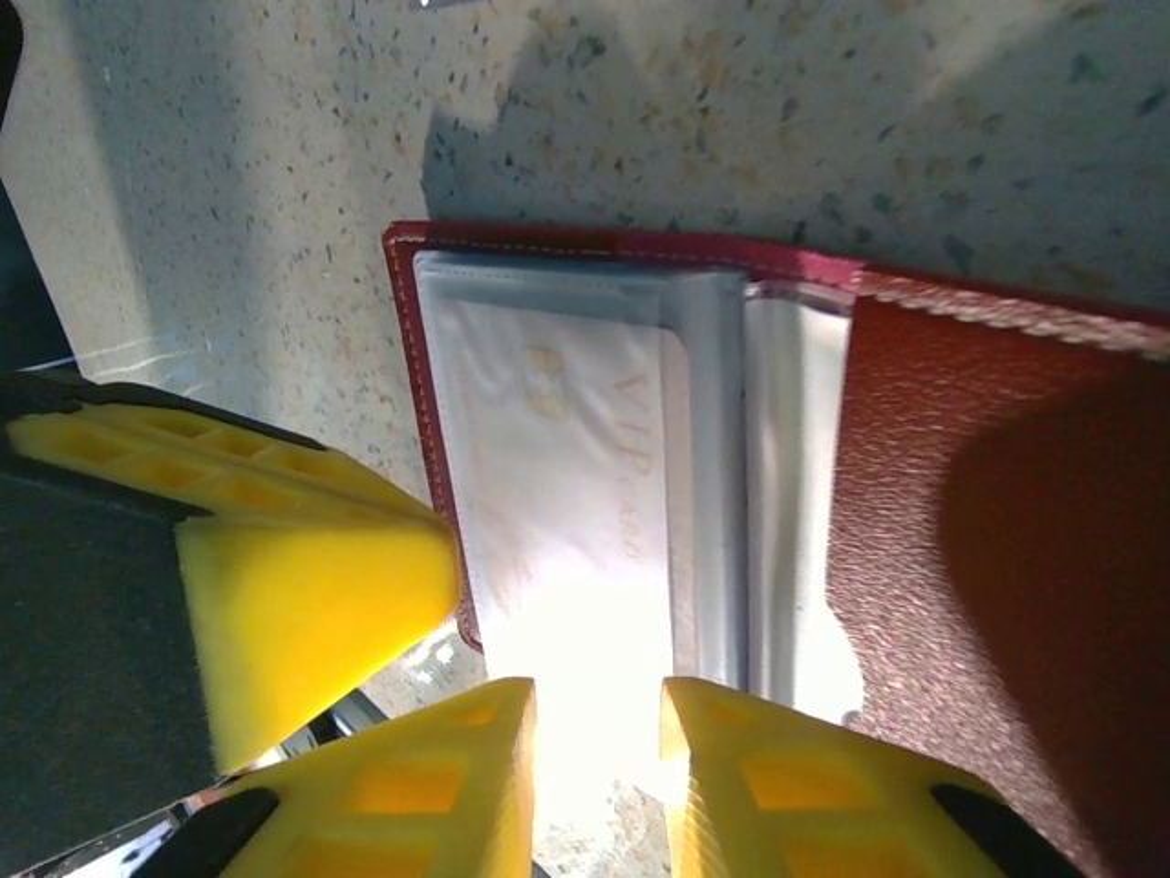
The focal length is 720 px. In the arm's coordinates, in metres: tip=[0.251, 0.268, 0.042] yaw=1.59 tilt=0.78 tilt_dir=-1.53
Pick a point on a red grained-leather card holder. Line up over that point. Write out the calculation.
Red grained-leather card holder: at (986, 513)
Spot straight below the gripper: (706, 625)
Error right in the image ≈ 0.032 m
Error up in the image ≈ 0.032 m
Image right, in the arm's axes = (cos(yaw), sin(yaw)) = (cos(1.59), sin(1.59)) = (-0.019, 1.000)
Image up, in the arm's axes = (-sin(yaw), cos(yaw)) = (-1.000, -0.019)
Move = error right · image right + error up · image up = 0.032 · (-0.019, 1.000) + 0.032 · (-1.000, -0.019) = (-0.033, 0.031) m
Target = tip + move = (0.251, 0.268) + (-0.033, 0.031) = (0.218, 0.299) m
Distance to move = √((-0.033)² + 0.031²) = 0.045 m
Lined up already (within 0.02 m)? 0.045 ≥ 0.02, so no
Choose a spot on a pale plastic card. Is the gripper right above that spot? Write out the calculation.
Pale plastic card: at (567, 458)
Spot straight below the gripper: (706, 625)
Error right in the image ≈ -0.028 m
Error up in the image ≈ 0.020 m
Image right, in the arm's axes = (cos(yaw), sin(yaw)) = (cos(1.59), sin(1.59)) = (-0.019, 1.000)
Image up, in the arm's axes = (-sin(yaw), cos(yaw)) = (-1.000, -0.019)
Move = error right · image right + error up · image up = -0.028 · (-0.019, 1.000) + 0.020 · (-1.000, -0.019) = (-0.019, -0.028) m
Target = tip + move = (0.251, 0.268) + (-0.019, -0.028) = (0.232, 0.240) m
Distance to move = √((-0.019)² + (-0.028)²) = 0.034 m
Lined up (within 0.02 m)? 0.034 ≥ 0.02, so no
